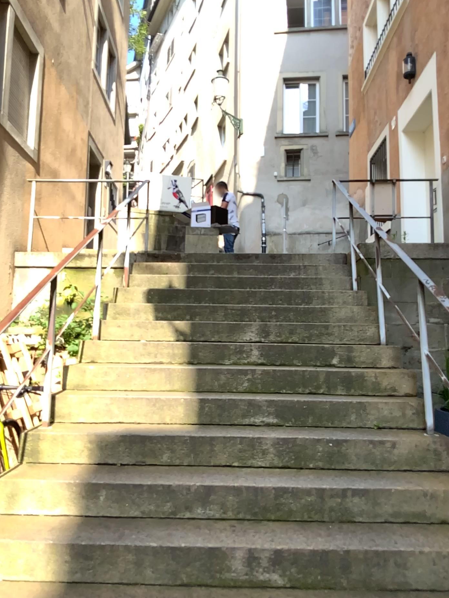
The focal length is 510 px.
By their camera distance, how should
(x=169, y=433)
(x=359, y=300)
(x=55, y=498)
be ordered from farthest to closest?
1. (x=359, y=300)
2. (x=169, y=433)
3. (x=55, y=498)

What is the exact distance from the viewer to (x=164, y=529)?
7.53ft

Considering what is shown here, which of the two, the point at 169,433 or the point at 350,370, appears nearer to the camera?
the point at 169,433

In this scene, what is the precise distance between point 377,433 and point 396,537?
2.44 feet

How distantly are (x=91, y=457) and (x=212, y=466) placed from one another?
2.17 feet

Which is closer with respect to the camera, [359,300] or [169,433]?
[169,433]

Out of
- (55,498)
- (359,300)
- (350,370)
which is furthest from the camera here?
(359,300)

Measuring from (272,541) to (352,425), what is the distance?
102 cm

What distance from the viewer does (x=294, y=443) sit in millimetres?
2888

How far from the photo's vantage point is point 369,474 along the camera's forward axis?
8.75 feet

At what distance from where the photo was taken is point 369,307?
4.53 meters

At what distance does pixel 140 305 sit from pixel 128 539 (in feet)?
8.53

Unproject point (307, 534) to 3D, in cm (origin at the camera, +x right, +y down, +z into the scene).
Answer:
(37, 105, 229)

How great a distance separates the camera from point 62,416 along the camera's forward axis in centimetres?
312

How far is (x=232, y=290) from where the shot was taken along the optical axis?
4901 millimetres

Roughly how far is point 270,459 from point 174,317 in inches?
72.8

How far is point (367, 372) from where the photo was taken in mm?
3494

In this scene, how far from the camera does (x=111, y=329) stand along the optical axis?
4161 millimetres

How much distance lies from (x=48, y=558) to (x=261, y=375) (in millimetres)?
1716

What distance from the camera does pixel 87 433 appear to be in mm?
2943

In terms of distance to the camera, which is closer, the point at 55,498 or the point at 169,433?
the point at 55,498

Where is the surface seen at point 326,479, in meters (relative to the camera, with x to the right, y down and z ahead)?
(0.52, 0.92, 2.63)

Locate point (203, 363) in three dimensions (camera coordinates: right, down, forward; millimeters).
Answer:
(-151, 453, 3619)
